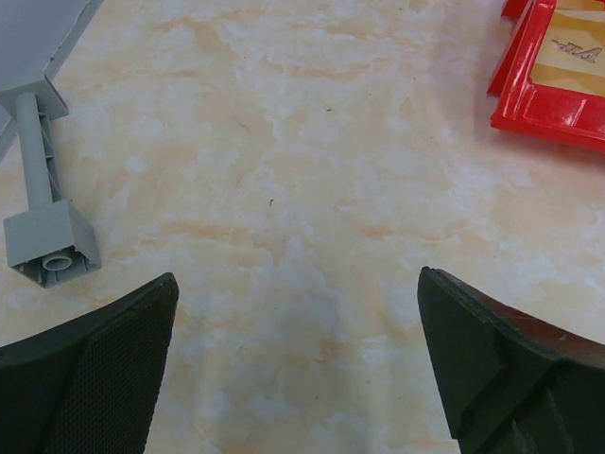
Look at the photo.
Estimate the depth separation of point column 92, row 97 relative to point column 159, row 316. 166 mm.
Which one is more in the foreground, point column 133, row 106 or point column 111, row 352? Point column 111, row 352.
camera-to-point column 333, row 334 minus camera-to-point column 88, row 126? -68 mm.
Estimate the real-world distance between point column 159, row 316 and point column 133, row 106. 211 mm.
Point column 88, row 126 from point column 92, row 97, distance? 27 mm.
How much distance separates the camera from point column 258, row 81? 297 mm.
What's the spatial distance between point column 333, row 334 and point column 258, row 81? 189 mm.
